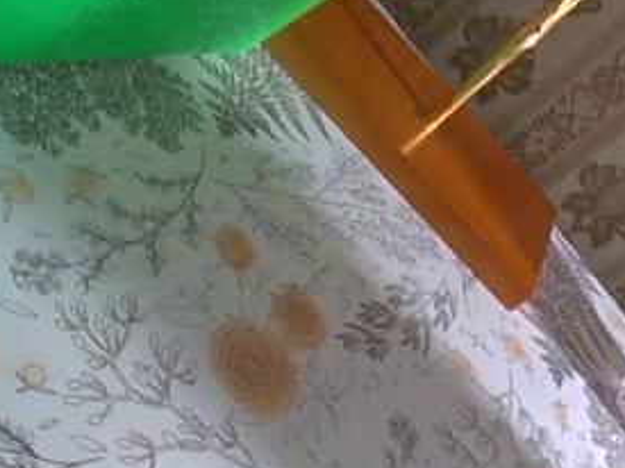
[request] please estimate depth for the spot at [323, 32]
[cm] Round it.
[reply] about 50 centimeters
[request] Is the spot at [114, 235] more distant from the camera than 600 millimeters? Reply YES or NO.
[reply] NO
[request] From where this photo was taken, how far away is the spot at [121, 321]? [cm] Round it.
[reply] about 30 centimeters
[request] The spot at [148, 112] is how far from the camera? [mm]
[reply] about 376 millimeters
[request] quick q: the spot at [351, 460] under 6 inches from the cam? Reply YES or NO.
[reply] NO
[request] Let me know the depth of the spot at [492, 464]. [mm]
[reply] about 394 millimeters
